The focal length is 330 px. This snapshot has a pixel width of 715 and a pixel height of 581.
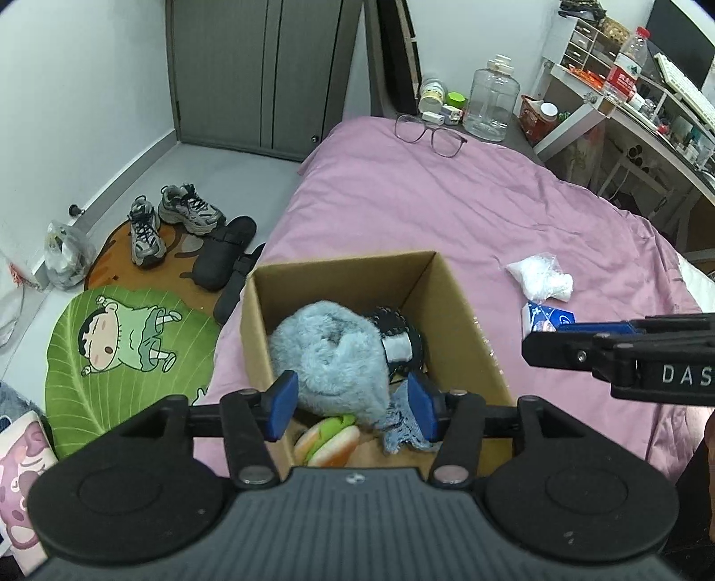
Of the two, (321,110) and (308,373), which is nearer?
(308,373)

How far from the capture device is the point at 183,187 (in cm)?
89.8

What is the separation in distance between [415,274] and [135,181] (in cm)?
133.6

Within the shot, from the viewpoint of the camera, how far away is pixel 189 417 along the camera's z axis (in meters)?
0.09

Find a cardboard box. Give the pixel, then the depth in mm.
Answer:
(452,304), 261 mm

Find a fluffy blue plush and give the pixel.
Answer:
[331,353]

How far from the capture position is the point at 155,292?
0.83 meters

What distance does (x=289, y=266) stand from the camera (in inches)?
9.18

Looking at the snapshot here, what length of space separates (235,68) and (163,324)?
99.0cm

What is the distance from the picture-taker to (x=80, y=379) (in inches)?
24.91

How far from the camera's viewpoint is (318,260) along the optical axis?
0.24 m

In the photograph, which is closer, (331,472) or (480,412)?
(331,472)

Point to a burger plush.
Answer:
[329,440]

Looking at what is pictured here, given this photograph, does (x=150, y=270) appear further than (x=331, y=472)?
Yes

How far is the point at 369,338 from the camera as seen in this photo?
24.3 centimetres

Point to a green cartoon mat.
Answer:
(125,353)

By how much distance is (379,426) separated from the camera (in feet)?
0.86

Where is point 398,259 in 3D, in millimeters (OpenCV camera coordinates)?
(36, -31, 265)

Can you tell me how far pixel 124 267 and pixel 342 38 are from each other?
103.0 centimetres

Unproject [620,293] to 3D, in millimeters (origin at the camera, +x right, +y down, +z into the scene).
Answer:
(438, -7, 417)

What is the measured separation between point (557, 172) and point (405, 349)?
1050 millimetres
